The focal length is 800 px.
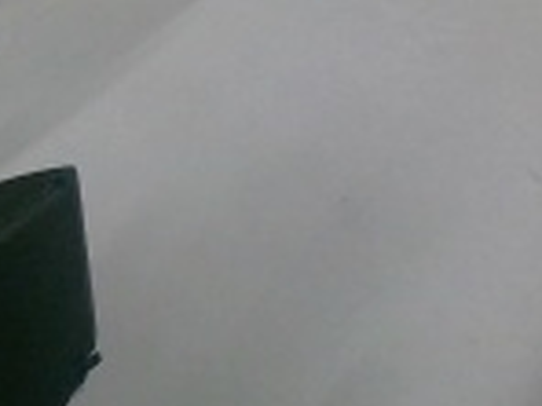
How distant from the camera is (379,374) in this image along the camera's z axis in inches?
5.66

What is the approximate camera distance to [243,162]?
0.570 feet

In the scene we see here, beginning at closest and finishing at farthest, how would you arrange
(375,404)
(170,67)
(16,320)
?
(16,320) < (375,404) < (170,67)

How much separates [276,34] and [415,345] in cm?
8.9

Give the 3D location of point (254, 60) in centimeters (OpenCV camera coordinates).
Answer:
(-0.3, -3.4, 19.2)

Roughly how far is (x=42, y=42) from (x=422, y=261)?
0.106 m

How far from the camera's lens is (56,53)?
19.5cm

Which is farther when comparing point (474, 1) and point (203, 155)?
point (474, 1)

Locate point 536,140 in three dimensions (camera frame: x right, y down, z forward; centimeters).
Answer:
(6.1, -1.4, 17.4)

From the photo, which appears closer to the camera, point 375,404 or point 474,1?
point 375,404

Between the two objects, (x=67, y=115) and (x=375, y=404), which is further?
(x=67, y=115)

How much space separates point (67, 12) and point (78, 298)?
0.130 metres

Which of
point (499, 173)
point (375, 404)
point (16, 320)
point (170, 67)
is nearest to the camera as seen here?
point (16, 320)

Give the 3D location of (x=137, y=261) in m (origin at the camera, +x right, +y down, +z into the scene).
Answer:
(-0.025, 0.011, 0.160)

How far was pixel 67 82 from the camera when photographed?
0.190 m

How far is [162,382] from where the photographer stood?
146mm

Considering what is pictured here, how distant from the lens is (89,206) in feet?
0.554

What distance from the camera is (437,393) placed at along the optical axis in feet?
0.464

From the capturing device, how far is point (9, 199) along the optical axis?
0.085 metres

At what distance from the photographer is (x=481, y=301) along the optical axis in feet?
0.496

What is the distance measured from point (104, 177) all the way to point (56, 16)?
2.10 inches

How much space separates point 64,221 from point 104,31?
122 mm
